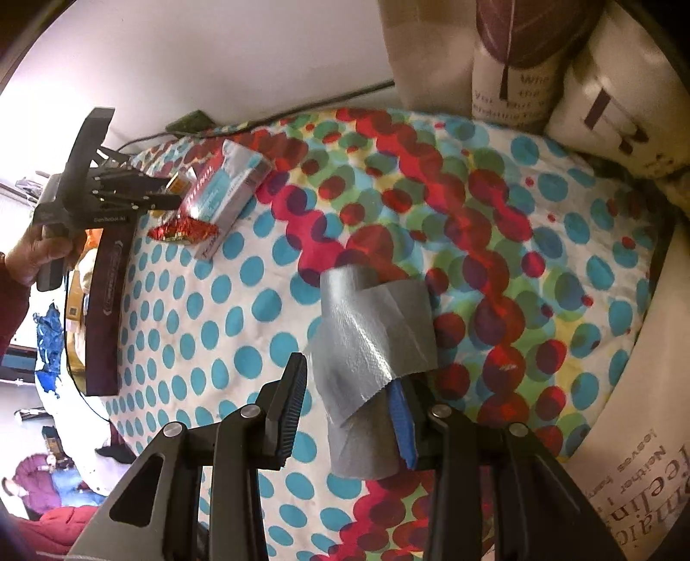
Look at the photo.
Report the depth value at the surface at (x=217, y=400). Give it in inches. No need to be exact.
7 in.
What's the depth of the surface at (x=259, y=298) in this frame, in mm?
189 mm.
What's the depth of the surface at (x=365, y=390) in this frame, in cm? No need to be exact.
11 cm.
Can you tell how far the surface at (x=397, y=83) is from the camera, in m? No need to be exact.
0.15 m.
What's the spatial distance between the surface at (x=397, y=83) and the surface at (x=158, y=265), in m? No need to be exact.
0.30 m.
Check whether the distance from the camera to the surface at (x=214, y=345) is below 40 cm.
Yes.
